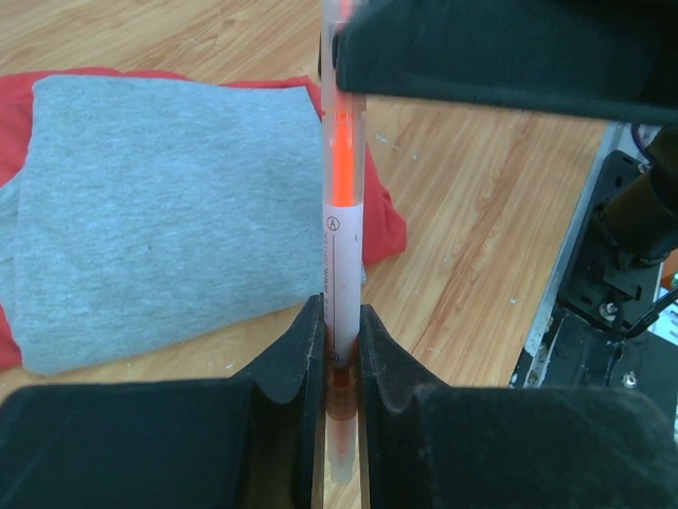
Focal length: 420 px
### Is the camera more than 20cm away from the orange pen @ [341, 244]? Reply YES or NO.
NO

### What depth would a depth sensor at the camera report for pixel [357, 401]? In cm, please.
12.0

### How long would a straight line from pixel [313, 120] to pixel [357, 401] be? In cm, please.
24.1

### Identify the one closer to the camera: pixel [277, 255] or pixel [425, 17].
pixel [425, 17]

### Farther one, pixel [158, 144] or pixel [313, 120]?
pixel [313, 120]

